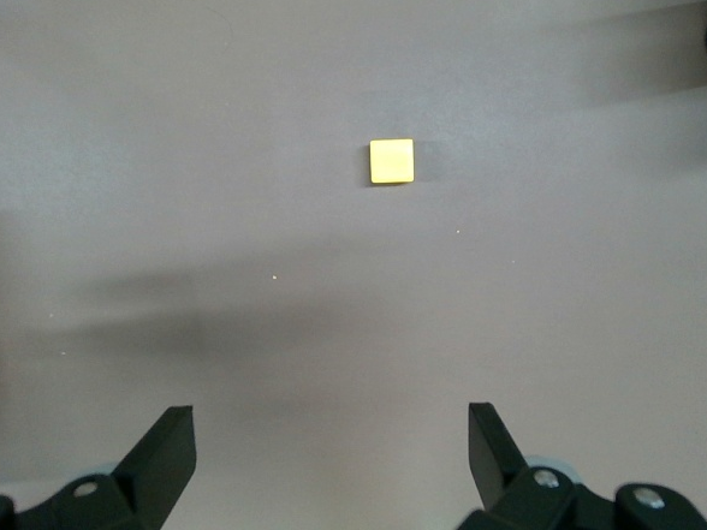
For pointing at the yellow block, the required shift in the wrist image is up.
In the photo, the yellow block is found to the right of the gripper.
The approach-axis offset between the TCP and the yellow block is 0.397 m.
